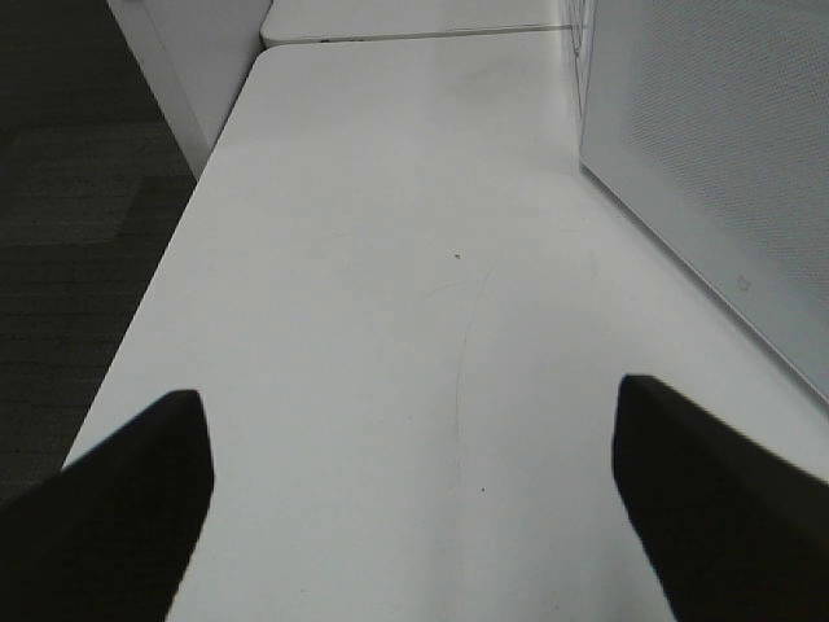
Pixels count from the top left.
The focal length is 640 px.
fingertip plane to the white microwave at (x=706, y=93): 276 millimeters
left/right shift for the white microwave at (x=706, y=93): right: 171 millimeters
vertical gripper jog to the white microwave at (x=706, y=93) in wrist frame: up: 43 millimeters
